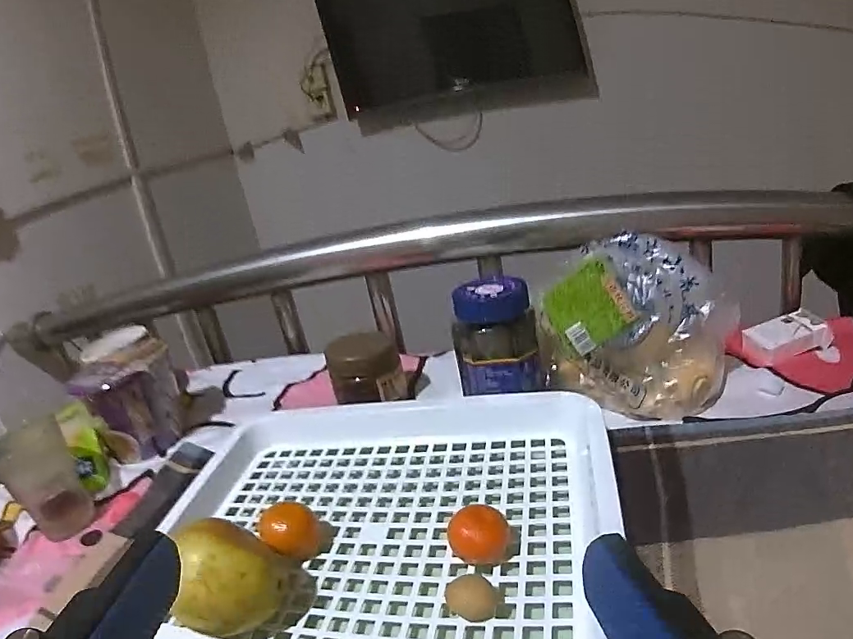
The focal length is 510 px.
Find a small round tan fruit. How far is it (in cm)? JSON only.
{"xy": [473, 599], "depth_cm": 24.5}
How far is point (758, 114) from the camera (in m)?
1.051
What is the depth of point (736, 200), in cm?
44.6
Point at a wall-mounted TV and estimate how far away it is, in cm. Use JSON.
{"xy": [455, 21], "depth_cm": 117.7}
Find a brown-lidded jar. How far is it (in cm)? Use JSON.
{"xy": [364, 366], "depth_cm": 47.2}
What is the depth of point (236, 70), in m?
1.492
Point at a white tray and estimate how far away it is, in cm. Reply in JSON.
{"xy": [369, 628], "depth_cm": 26.8}
